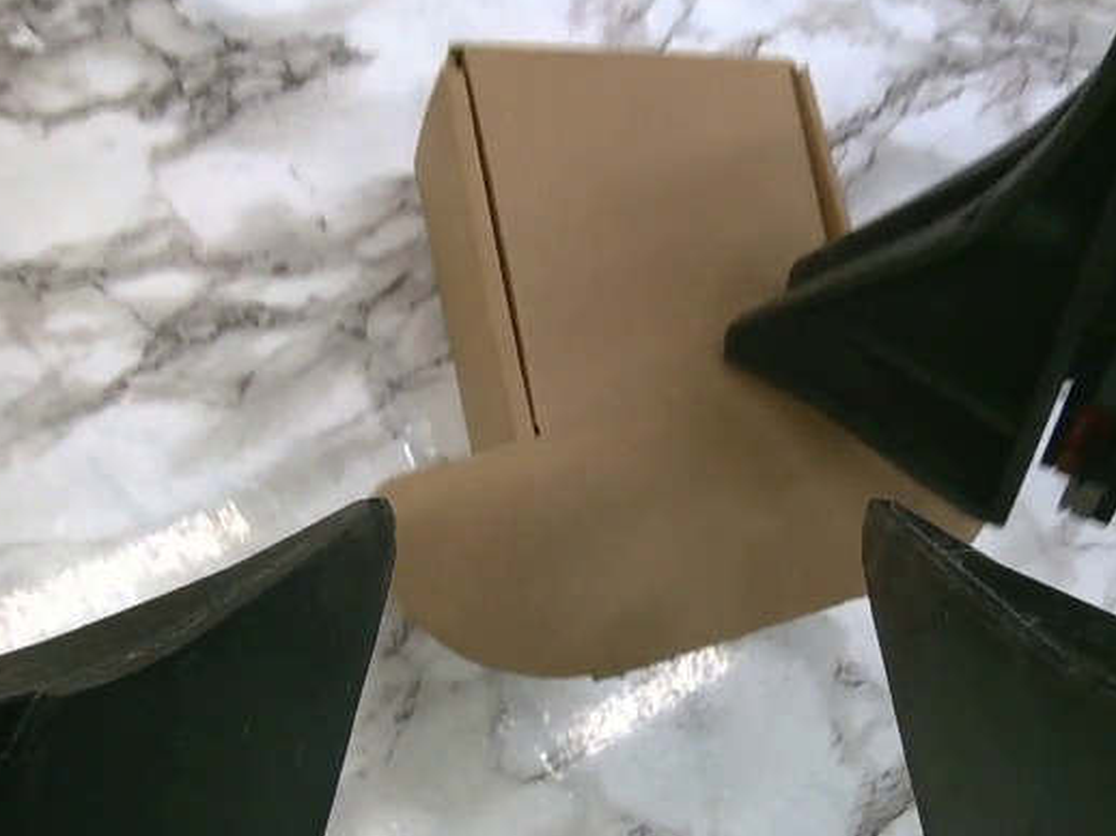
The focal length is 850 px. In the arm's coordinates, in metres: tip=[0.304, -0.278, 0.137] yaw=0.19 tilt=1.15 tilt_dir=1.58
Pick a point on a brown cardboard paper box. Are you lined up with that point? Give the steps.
Brown cardboard paper box: at (647, 507)
Where the gripper would land if it went straight down: (554, 544)
Error right in the picture ≈ 0.022 m
Error up in the picture ≈ 0.010 m
Picture right, in the arm's axes = (cos(yaw), sin(yaw)) = (cos(0.19), sin(0.19)) = (0.982, 0.189)
Picture up, in the arm's axes = (-sin(yaw), cos(yaw)) = (-0.189, 0.982)
Move = error right * picture right + error up * picture up = 0.022 * (0.982, 0.189) + 0.010 * (-0.189, 0.982) = (0.020, 0.014) m
Goal = tip + move = (0.304, -0.278) + (0.020, 0.014) = (0.324, -0.264) m
Length of the move = sqrt(0.020^2 + 0.014^2) = 0.024 m
Lined up (within 0.02 m)? 0.024 >= 0.02, so no
